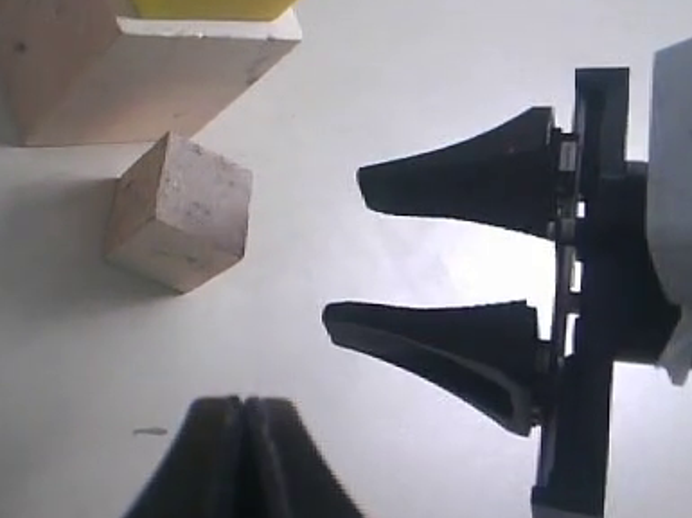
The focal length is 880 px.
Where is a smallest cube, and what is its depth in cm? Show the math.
Position in the image: (178, 222)
Opposite edges: (154, 279), (209, 152)
Size in the image = sqrt((209 - 154)^2 + (279 - 152)^2) = 138 px
Real size: about 5.2 cm
Distance from the camera = focal length * real size / size in the image = 880 * 5.2 / 138 = 33.2 cm
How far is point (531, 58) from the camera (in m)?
0.584
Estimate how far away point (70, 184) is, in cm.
33.6
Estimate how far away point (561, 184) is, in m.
0.274
